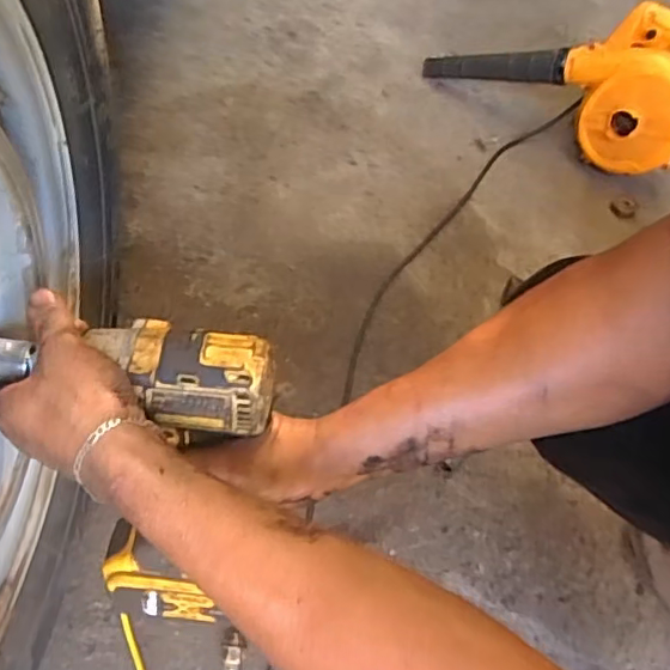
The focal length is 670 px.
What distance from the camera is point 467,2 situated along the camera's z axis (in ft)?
4.344

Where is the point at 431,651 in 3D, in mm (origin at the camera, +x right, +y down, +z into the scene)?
(38, 131, 274)

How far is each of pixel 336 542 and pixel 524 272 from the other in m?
0.676

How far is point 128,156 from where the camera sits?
3.222 ft

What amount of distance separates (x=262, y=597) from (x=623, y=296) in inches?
9.57

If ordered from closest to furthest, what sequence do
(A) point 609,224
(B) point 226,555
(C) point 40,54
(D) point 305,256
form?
1. (B) point 226,555
2. (C) point 40,54
3. (D) point 305,256
4. (A) point 609,224

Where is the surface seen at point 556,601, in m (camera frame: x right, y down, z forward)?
(0.216, 0.268, 0.682)

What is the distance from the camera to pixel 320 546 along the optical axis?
0.312 m

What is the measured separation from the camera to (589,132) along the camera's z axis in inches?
41.52

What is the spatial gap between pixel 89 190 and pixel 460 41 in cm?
94.5

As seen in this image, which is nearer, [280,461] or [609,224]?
[280,461]

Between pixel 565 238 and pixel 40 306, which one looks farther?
pixel 565 238

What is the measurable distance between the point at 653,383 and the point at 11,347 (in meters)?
0.365

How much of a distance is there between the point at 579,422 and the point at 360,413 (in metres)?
0.126

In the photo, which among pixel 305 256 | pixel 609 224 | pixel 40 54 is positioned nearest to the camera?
pixel 40 54

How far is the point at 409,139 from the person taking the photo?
109.1 centimetres

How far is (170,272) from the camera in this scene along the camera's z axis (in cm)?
87.0

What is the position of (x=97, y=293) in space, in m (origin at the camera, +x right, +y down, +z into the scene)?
(-0.208, -0.034, 0.567)

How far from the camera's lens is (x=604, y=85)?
101.1 cm

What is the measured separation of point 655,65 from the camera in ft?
3.300

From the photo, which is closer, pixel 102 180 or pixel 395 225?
pixel 102 180

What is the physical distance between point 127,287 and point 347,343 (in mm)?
291

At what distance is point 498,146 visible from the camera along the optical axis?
109.6 cm
